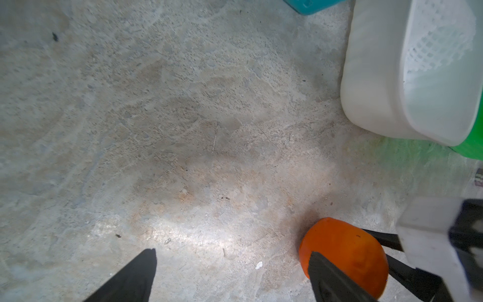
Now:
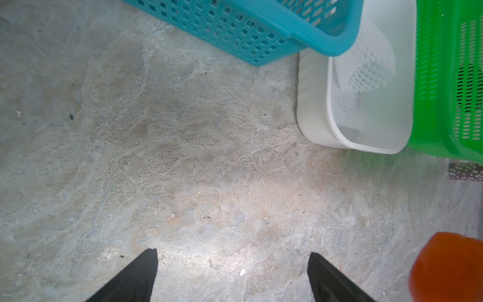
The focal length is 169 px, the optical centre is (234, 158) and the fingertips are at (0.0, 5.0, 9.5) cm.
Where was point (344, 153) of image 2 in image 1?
[381, 142]
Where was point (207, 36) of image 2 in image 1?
out of view
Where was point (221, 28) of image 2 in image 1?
out of view
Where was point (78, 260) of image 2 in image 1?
[60, 235]
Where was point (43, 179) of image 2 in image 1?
[12, 121]
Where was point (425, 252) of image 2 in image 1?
out of view
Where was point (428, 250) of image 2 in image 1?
out of view
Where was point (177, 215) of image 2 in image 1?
[191, 192]
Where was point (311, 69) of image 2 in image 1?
[370, 27]
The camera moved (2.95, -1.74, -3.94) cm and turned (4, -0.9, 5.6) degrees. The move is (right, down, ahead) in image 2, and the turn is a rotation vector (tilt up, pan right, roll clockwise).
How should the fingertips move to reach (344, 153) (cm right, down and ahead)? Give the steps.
Same point in image 1: (381, 142)
Lens distortion: small
Corrected for the turn = (381, 142) rotated by (-4, 0.9, -5.6) degrees = (383, 139)
Parallax in x = 383 - 344 = 39 px
Pixels from centre = 383 - 234 = 149 px
Depth = (focal length * move right - pixels from centre * move ahead) / parallax = (169 * 2.95 - 149 * (-3.94)) / 39 = (498.55 - (-587.06)) / 39 = 1085.61 / 39 = 27.8 cm
Right of the camera = (x - centre x) * depth / focal length = (344 - 234) * 27.8 / 169 = 18.1 cm
Down from the camera = (y - centre y) * depth / focal length = (153 - 158) * 27.8 / 169 = -0.8 cm
Offset = (right, down, depth) - fingertips = (18.1, -0.8, 27.8) - (0.0, 5.0, 9.5) = (18.1, -5.8, 18.3) cm
Between the fingers? no
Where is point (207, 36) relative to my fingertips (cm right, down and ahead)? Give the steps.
Same point in image 1: out of view, so can't triangulate
Depth ~ 17.9 cm
Right of the camera ~ -2.9 cm
Down from the camera ~ -12.1 cm
Offset = (right, down, depth) - fingertips = (-2.9, -12.1, 17.9) - (0.0, 5.0, 9.5) = (-2.9, -17.1, 8.4) cm
Between the fingers? no
